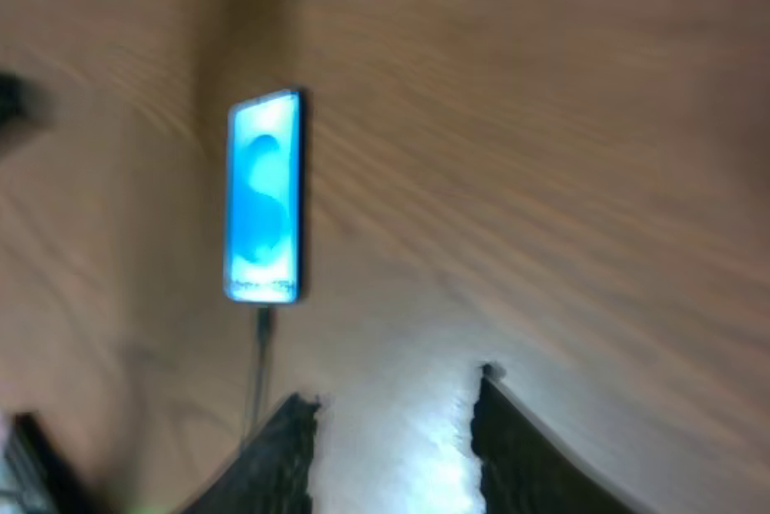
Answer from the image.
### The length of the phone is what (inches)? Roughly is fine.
6 inches.

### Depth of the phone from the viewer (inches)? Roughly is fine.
14 inches.

